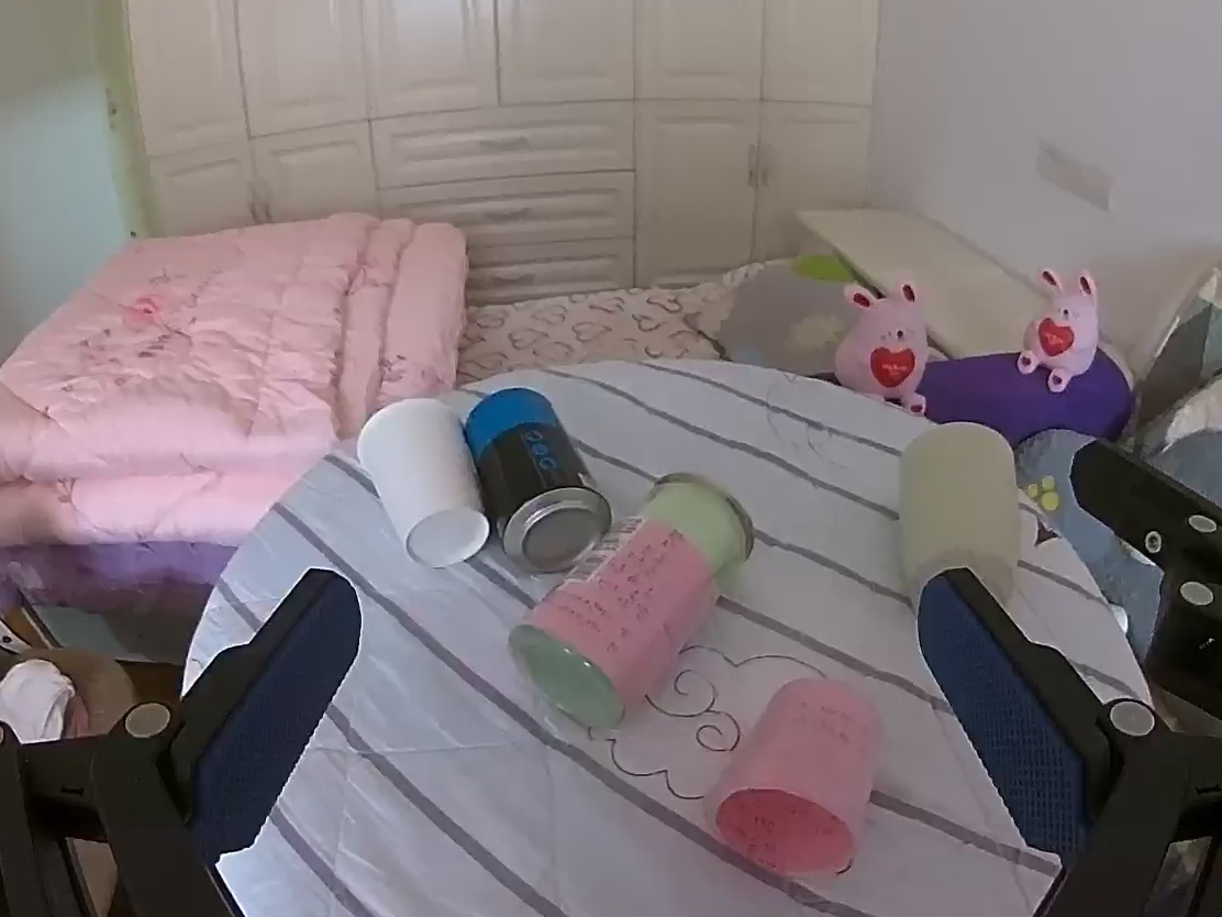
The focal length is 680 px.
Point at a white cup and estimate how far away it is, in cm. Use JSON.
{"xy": [414, 456], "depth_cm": 38.2}
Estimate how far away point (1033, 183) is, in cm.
133.0
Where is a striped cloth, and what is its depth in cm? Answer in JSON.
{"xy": [487, 888], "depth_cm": 21.7}
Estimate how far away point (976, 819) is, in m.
0.23
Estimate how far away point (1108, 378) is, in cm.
83.0
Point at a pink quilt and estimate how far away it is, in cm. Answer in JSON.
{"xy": [207, 367], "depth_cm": 89.8}
